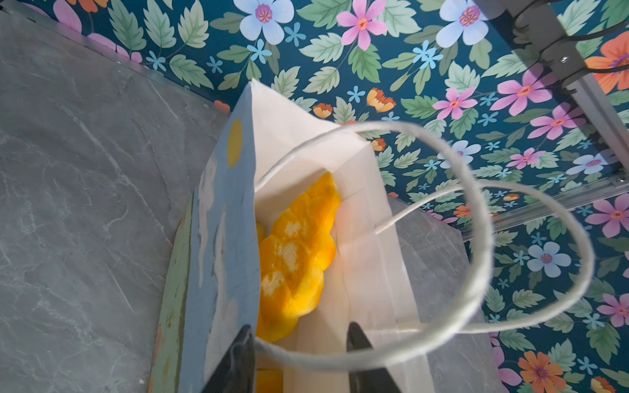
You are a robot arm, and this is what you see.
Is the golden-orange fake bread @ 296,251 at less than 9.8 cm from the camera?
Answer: no
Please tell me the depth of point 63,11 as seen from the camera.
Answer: 36.4 cm
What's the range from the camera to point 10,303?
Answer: 22.9 cm
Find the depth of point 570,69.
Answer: 38.5 cm
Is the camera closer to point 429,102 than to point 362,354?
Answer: no
